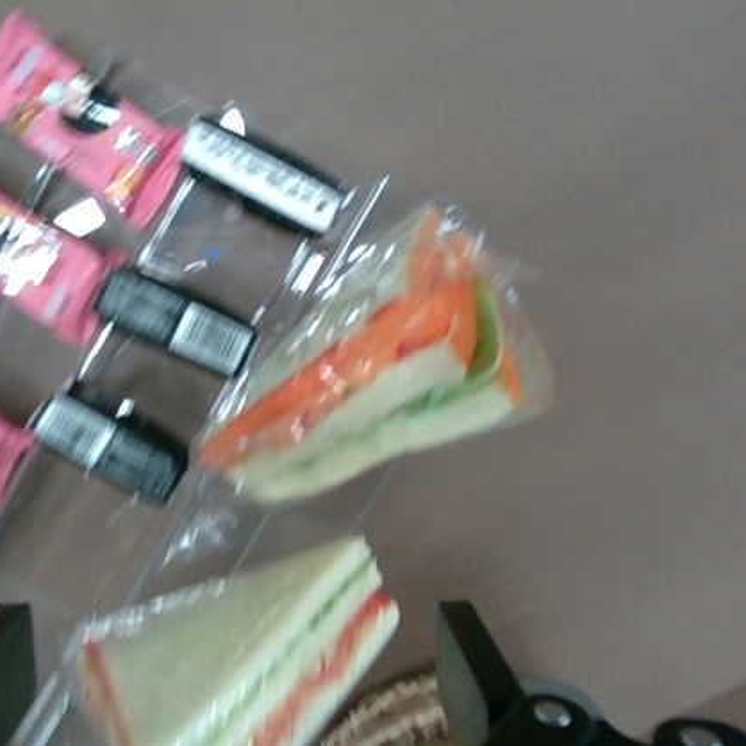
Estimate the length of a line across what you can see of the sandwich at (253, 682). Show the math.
Physical size ≈ 13.2 cm
Edge pixels: (103, 733), (388, 638)
Apparent size = √((388 − 103)² + (733 − 638)²) = 300 px
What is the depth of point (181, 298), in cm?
31.3
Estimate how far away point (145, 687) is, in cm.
25.9
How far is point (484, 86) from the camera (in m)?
0.444
